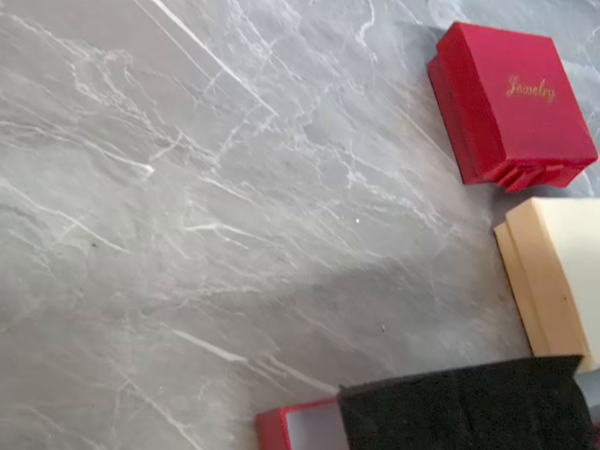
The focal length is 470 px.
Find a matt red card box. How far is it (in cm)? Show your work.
Location: (519, 130)
Endpoints: (484, 27), (536, 185)
Span in pixels = sqrt((536 - 484)**2 + (185 - 27)**2) = 166 px
True span ~ 9.3 cm
Distance from the camera = focal length * true span / span in pixels = 470 * 9.3 / 166 = 26.3 cm
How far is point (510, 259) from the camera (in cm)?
27.3
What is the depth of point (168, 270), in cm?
19.3
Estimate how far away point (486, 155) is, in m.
0.265
